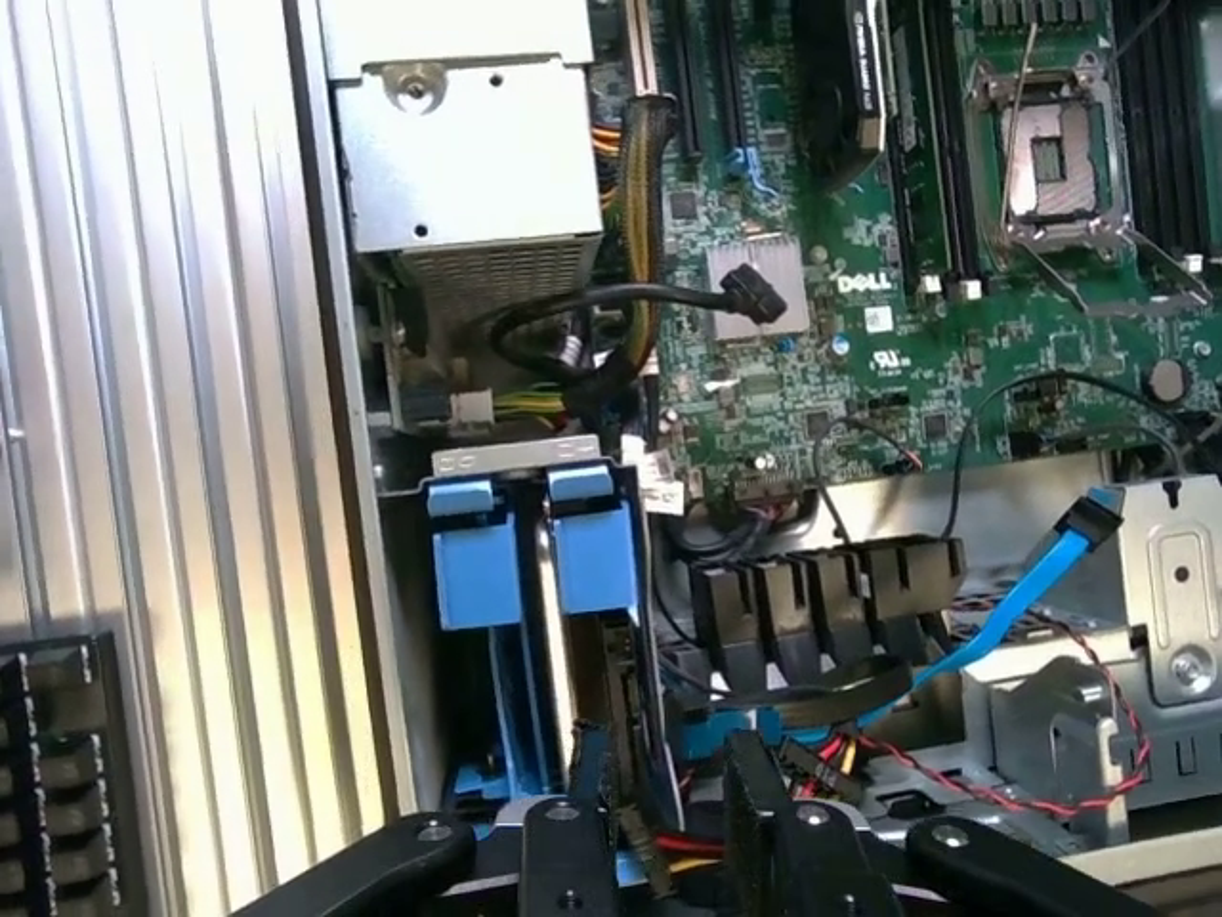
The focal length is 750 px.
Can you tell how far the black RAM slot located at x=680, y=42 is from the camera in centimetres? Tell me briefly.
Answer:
Depth: 33.5 centimetres.
